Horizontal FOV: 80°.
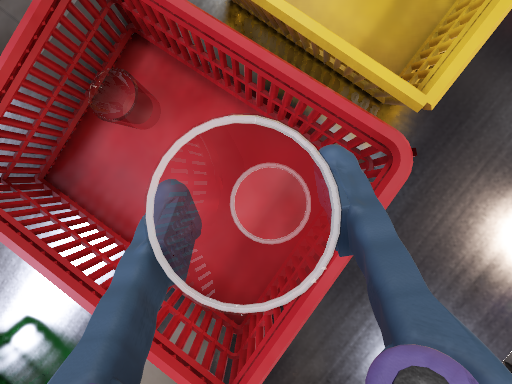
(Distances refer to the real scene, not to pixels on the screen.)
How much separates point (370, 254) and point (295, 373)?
0.290 meters

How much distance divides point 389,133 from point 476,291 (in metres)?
0.195

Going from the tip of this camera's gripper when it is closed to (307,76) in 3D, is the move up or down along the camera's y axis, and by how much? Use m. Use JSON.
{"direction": "up", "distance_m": 0.086}

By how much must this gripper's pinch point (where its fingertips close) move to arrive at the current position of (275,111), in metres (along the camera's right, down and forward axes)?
(0.021, -0.082, 0.172)

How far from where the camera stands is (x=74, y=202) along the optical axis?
0.337 meters

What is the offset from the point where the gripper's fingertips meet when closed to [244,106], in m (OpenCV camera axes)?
(-0.011, -0.090, 0.182)

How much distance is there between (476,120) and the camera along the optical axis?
11.51 inches

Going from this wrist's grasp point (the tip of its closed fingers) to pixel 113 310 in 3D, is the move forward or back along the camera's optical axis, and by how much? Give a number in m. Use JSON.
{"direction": "back", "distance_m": 0.053}

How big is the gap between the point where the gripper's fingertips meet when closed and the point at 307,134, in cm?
18.2

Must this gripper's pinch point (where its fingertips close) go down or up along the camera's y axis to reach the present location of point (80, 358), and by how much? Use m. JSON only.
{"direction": "down", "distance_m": 0.039}

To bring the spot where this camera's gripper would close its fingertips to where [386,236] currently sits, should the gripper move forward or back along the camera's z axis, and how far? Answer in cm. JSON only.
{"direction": "back", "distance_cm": 5.3}

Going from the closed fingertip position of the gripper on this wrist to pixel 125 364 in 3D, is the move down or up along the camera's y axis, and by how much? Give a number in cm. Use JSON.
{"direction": "down", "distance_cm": 4.3}

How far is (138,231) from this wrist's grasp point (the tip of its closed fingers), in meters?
0.051

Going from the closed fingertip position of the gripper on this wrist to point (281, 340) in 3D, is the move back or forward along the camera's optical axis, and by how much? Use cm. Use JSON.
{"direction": "forward", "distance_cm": 8.9}

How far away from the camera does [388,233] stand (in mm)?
84

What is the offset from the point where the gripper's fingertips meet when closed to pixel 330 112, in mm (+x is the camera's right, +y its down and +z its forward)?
(58, -61, 96)

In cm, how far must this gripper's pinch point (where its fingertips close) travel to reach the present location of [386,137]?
13.0

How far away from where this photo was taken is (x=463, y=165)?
294mm

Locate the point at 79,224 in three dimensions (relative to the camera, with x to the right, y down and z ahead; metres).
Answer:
(-0.202, 0.037, 0.347)
